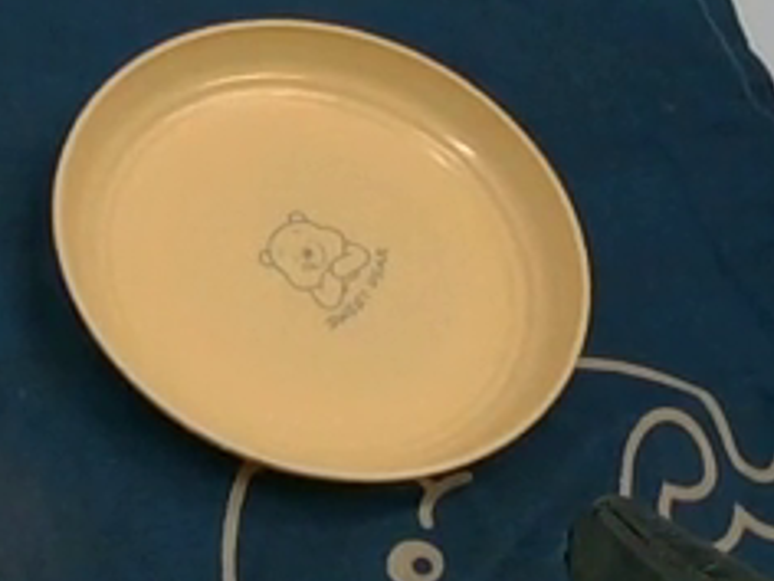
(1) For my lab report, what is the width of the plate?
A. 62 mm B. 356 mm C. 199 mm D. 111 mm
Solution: C
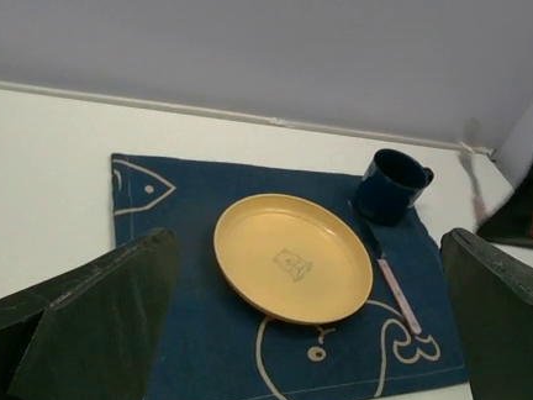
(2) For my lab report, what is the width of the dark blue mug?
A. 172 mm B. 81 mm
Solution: B
